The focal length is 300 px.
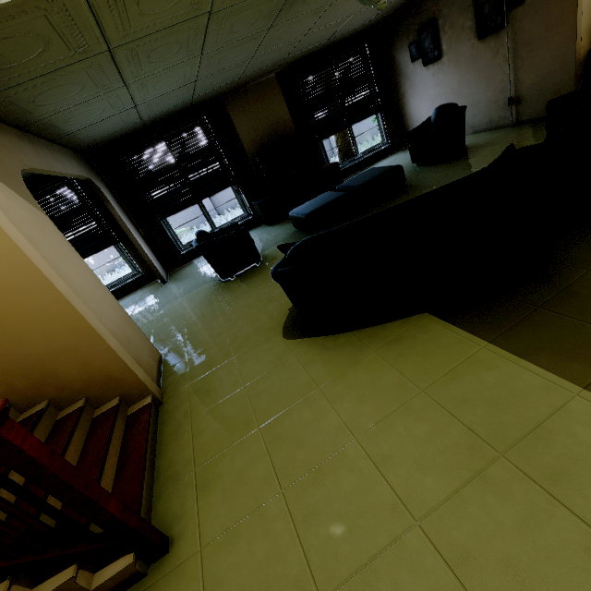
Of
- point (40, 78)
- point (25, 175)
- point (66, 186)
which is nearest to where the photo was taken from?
point (40, 78)

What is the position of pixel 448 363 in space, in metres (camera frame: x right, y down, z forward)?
(0.98, 0.44, 1.89)

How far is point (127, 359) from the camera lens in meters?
2.61

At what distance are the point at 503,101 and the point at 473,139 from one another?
29.3 inches

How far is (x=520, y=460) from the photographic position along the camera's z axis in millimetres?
1324

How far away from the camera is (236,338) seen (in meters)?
3.24

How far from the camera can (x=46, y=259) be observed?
236cm

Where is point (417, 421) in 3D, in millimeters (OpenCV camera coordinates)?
(687, 708, 1659)

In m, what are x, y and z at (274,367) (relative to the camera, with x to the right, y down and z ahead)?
(-0.18, 0.63, 2.55)

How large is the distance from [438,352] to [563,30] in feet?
19.4

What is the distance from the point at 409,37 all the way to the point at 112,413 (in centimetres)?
894

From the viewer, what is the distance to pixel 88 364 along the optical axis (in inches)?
95.6

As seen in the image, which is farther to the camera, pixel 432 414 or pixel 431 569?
pixel 432 414

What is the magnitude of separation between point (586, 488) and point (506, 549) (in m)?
0.41

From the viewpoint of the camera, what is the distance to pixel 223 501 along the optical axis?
1.73 m

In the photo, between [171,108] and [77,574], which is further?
[171,108]

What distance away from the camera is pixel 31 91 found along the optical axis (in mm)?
2703

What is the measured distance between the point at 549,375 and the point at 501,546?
90cm

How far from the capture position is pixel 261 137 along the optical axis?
6.83m

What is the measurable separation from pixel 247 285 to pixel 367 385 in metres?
2.77

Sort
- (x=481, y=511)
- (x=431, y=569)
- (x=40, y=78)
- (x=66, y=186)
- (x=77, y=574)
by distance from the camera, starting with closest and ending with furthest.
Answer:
(x=431, y=569)
(x=481, y=511)
(x=77, y=574)
(x=40, y=78)
(x=66, y=186)

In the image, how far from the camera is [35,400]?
237 centimetres

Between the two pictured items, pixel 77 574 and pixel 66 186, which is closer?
pixel 77 574
